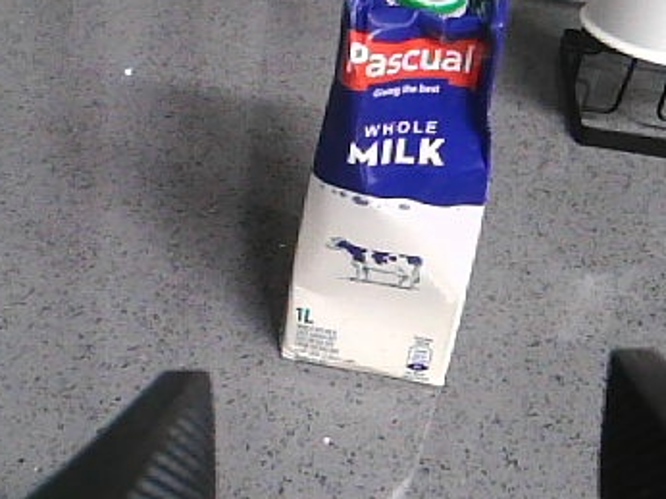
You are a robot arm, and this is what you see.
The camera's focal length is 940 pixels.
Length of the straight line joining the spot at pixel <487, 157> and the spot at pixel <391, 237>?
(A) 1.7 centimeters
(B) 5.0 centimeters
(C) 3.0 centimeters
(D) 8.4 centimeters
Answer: (B)
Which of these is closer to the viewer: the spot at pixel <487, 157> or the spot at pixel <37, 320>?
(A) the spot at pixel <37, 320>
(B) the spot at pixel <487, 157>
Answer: (B)
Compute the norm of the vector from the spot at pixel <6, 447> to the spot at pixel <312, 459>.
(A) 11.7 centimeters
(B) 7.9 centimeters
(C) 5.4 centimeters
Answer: (A)
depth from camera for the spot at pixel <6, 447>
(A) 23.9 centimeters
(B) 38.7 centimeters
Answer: (B)
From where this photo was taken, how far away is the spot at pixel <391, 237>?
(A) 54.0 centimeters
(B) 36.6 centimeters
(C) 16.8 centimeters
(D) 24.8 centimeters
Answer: (B)
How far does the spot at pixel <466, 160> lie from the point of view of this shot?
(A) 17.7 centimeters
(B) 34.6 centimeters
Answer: (B)
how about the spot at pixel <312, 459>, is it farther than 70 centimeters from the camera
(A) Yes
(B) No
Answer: (B)
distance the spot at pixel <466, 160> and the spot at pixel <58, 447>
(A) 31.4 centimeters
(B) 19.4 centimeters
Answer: (B)
